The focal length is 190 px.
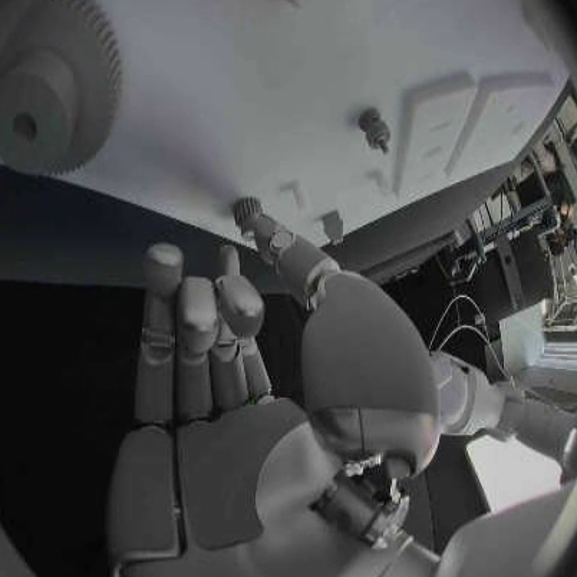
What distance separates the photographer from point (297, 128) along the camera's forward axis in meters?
0.091

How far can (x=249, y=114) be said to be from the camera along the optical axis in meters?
0.075

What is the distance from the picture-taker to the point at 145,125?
58mm

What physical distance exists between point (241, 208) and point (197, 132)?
6.0 centimetres

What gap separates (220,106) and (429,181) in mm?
217

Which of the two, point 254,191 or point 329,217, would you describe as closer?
point 254,191

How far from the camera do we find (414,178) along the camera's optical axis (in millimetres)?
159

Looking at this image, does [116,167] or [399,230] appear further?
[399,230]

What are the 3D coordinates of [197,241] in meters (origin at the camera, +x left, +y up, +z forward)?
(0.087, 0.036, 0.171)

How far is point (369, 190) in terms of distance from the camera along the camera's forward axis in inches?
6.73

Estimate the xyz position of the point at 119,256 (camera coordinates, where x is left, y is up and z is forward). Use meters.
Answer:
(0.153, 0.024, 0.134)

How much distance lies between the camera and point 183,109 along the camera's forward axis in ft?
0.199

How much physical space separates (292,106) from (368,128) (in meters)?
0.044

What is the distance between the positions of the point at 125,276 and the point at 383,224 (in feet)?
1.197

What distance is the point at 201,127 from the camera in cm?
7.2

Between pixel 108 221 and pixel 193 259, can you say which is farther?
pixel 193 259

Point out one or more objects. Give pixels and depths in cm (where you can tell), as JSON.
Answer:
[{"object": "toothed gear", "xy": [49, 78]}, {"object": "short peg", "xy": [372, 124], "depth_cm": 8.8}]

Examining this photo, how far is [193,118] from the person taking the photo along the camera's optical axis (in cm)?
6.6
